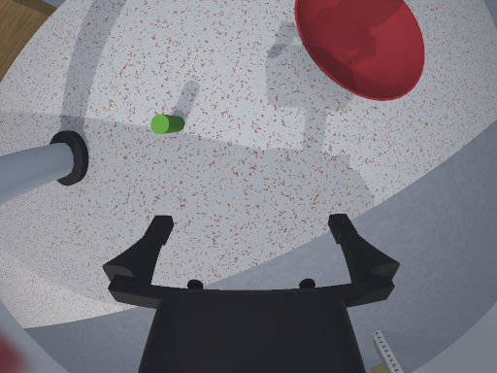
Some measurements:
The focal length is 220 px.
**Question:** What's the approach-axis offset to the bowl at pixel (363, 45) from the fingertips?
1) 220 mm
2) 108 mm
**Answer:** 1) 220 mm

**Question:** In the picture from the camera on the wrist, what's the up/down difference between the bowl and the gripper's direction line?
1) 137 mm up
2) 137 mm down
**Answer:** 1) 137 mm up

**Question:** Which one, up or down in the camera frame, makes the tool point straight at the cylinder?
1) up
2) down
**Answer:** 1) up

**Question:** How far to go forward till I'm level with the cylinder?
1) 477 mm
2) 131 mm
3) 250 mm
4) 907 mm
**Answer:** 2) 131 mm

